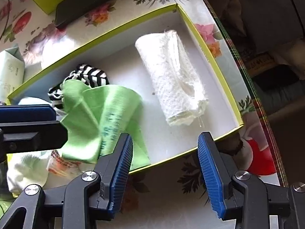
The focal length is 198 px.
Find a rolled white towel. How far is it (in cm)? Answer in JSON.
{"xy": [173, 76], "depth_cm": 18.1}
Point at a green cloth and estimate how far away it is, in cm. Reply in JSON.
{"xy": [103, 116], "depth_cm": 17.9}
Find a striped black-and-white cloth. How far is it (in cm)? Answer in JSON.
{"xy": [88, 74], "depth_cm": 21.4}
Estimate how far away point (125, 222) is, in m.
0.167
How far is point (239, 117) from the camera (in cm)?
15.2
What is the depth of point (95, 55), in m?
0.237
